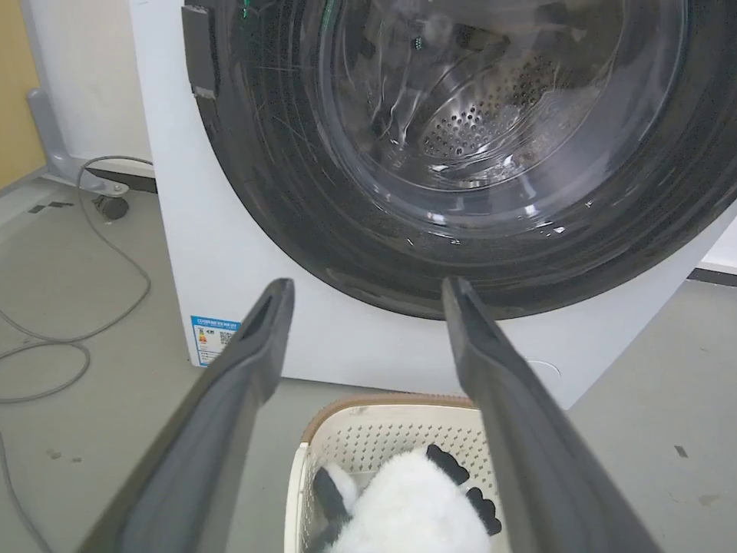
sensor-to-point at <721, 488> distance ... 22.6 inches
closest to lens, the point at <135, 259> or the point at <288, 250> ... The point at <288, 250>
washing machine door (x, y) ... <486, 123>
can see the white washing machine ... True
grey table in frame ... False
